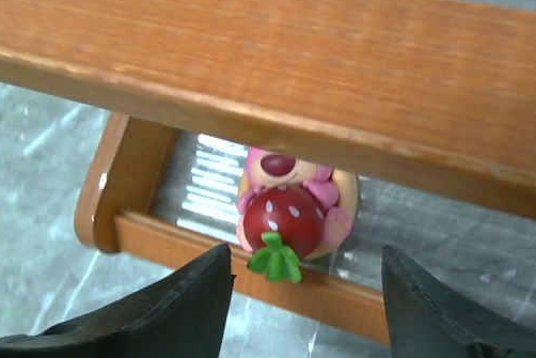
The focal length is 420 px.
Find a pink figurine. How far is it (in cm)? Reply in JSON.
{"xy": [270, 169], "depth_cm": 16.6}
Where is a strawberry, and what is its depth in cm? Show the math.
Location: (284, 219)
Edges: (278, 280), (286, 186)
Size in the image = √((286 − 278)² + (280 − 186)²) = 94 px
Real size ≈ 3.5 cm
Distance from the camera = focal length × real size / size in the image = 420 × 3.5 / 94 = 15.6 cm
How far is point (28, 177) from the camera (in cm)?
24.1
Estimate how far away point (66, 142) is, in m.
0.240
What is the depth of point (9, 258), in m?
0.235
